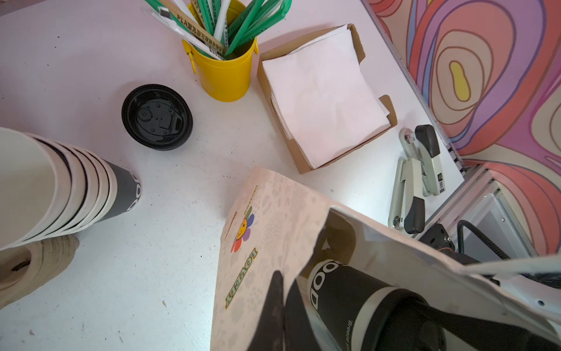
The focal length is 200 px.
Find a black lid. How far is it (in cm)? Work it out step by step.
Location: (155, 112)
Edge pixels: (146, 145), (169, 87)
Size in the image = sqrt((169 - 146)^2 + (145 - 87)^2) = 62 px
Real size: about 9.0 cm
Distance from the camera = focal length * real size / size in the image = 200 * 9.0 / 62 = 29.0 cm
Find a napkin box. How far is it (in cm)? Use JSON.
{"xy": [281, 50], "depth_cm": 35.6}
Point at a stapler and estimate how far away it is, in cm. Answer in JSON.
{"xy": [419, 178], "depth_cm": 40.4}
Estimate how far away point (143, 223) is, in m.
0.315
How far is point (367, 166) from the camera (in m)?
0.423
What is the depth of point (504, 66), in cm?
38.4
